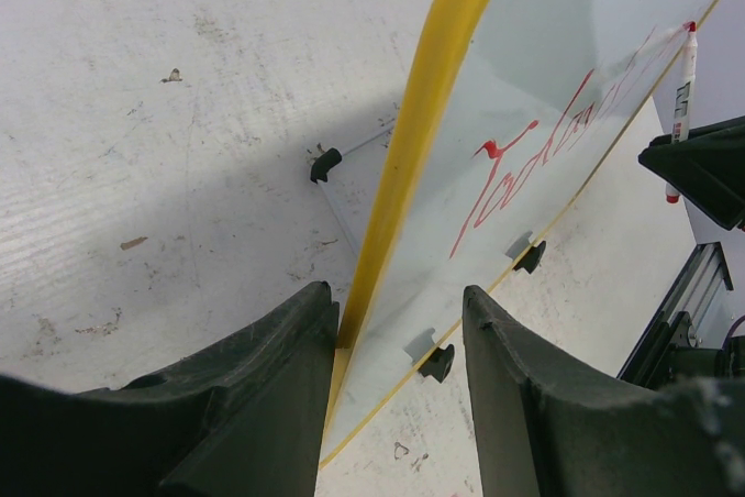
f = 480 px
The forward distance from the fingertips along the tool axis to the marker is 19.5 cm.
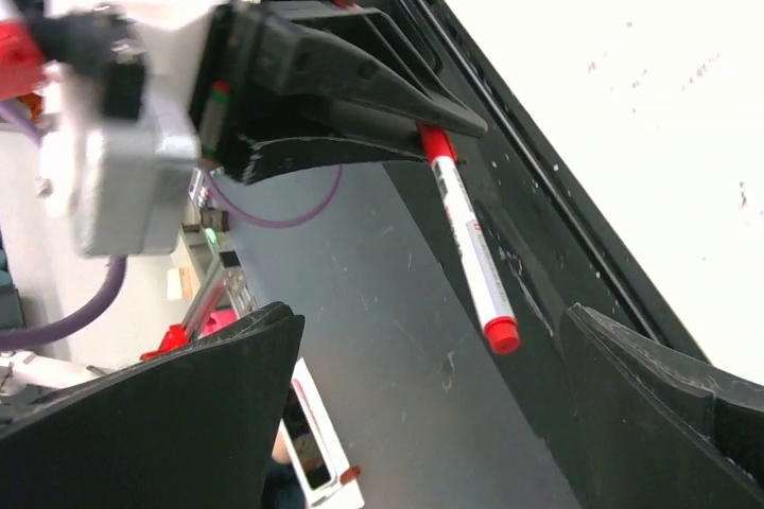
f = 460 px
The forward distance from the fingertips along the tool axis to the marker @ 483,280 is 0.8 cm.
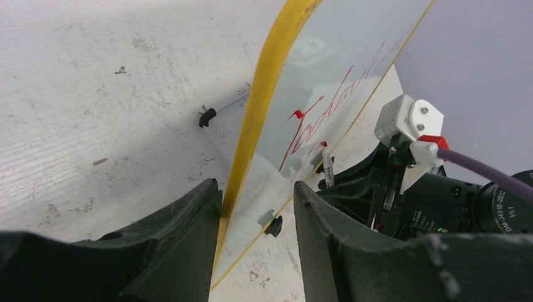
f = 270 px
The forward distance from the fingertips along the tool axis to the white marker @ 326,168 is 11.0 cm.
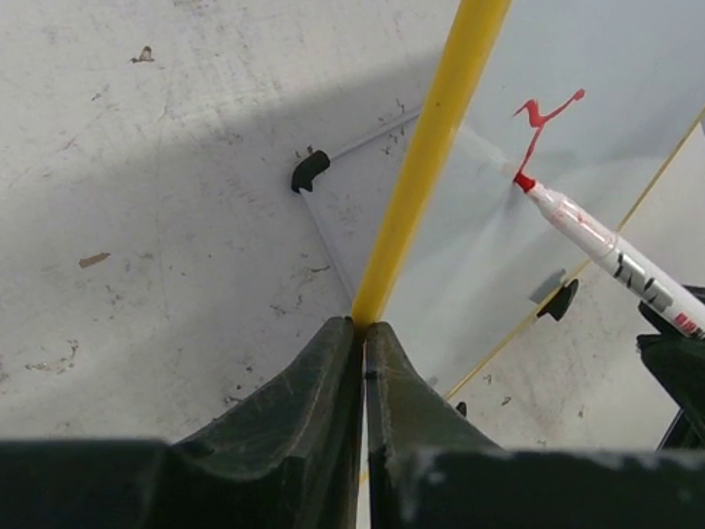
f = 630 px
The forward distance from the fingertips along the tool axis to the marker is 2.5 cm.
